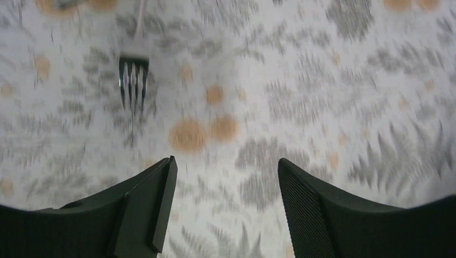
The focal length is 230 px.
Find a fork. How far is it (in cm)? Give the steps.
Location: (133, 59)
Endpoints: (119, 57), (148, 57)
Span in the image = 148 - 119 = 29 px
Physical span ≈ 2.7 cm
Distance from the camera = focal length × physical span / span in the image = 230 × 2.7 / 29 = 21.4 cm
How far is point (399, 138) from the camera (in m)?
0.292
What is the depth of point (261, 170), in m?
0.273
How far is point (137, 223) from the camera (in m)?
0.088
